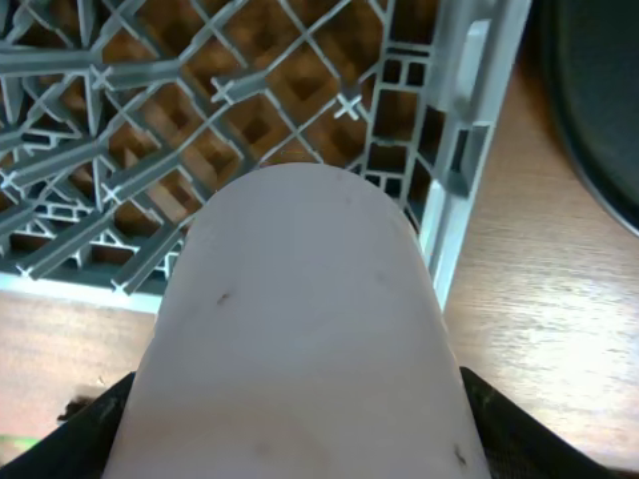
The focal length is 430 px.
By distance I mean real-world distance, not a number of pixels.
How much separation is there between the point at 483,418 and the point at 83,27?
28.0 cm

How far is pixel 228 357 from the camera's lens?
0.224 feet

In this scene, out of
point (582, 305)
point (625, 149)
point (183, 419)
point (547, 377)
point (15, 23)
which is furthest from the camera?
point (547, 377)

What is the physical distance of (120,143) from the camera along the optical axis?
28.4cm

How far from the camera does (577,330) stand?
32.6 cm

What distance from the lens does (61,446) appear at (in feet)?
0.201

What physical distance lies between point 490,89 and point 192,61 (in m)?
0.177

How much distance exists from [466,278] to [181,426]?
0.282 meters

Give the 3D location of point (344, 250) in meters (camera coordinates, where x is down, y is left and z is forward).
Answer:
(0.002, -0.005, 0.087)

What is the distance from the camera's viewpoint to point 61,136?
0.270 m

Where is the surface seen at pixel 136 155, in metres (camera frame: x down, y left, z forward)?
(-0.057, 0.124, 0.288)

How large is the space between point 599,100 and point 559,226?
0.082m

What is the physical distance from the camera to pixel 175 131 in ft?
0.925

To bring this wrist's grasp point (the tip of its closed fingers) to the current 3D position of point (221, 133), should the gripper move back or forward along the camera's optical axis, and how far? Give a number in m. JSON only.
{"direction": "forward", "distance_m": 0.163}

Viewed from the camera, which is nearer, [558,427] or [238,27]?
[238,27]

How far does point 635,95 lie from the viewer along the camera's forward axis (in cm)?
25.3

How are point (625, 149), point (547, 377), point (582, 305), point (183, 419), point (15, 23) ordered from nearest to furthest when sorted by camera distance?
1. point (183, 419)
2. point (15, 23)
3. point (625, 149)
4. point (582, 305)
5. point (547, 377)

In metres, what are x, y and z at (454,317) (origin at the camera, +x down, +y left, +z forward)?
(0.058, -0.101, 0.328)

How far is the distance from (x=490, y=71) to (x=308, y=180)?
103mm

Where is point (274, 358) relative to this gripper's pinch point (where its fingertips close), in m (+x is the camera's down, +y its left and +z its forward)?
(-0.015, 0.002, -0.028)

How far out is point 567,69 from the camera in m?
0.250

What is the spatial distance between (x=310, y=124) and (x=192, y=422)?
0.767 ft

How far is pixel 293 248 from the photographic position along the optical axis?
0.280 feet

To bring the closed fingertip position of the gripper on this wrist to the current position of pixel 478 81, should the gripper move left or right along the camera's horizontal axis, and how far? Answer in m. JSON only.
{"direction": "right", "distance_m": 0.066}

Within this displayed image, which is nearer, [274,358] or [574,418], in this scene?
[274,358]

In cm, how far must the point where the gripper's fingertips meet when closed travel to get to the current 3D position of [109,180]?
15.8

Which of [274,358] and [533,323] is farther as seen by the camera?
[533,323]
